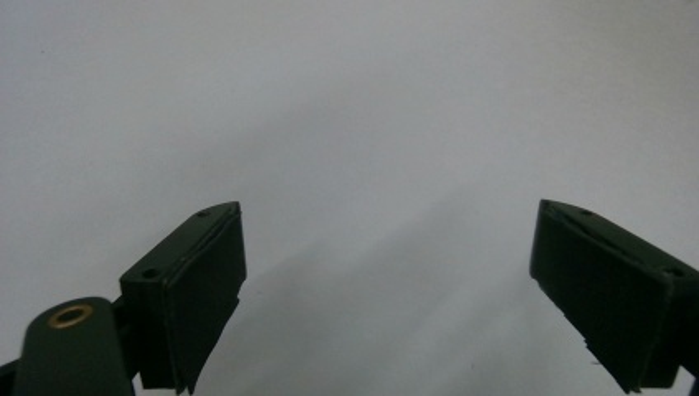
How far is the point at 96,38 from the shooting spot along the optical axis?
0.18 metres

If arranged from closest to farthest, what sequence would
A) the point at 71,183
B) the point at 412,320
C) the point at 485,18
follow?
1. the point at 412,320
2. the point at 71,183
3. the point at 485,18

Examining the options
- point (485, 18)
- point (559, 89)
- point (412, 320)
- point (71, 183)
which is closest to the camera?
point (412, 320)

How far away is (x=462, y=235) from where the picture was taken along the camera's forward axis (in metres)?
0.13

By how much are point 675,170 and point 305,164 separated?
15.5cm

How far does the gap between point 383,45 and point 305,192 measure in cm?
9.2

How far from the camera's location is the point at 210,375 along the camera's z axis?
11.0 cm

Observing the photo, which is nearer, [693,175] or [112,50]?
[693,175]

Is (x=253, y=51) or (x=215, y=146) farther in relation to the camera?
(x=253, y=51)

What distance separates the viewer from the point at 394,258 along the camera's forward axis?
12.9 centimetres

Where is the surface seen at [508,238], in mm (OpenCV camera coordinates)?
(59, 15, 134)

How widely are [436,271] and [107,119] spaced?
15.2cm

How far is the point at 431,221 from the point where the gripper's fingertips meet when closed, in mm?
31

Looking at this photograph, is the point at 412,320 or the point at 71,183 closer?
the point at 412,320

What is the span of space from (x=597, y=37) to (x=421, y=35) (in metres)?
0.09

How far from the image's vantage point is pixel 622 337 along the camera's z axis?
0.07 m

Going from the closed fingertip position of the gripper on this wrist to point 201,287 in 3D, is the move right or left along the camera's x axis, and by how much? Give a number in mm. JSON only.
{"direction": "left", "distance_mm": 40}

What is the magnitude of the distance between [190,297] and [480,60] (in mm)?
170

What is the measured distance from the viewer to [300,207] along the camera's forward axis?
138 millimetres

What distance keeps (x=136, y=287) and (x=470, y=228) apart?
0.363ft

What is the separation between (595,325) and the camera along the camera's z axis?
7.6cm

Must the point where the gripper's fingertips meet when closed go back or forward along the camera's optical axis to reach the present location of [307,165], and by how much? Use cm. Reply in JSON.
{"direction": "forward", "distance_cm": 3.3}

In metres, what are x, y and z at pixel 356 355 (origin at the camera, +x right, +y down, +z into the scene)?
(0.002, 0.050, 0.114)

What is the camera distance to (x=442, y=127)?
157 millimetres

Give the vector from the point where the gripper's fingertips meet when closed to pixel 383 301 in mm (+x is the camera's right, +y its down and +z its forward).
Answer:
(2, 28, 9)

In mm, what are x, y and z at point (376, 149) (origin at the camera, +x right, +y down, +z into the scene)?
(11, -21, 151)

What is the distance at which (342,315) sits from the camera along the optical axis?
120 millimetres
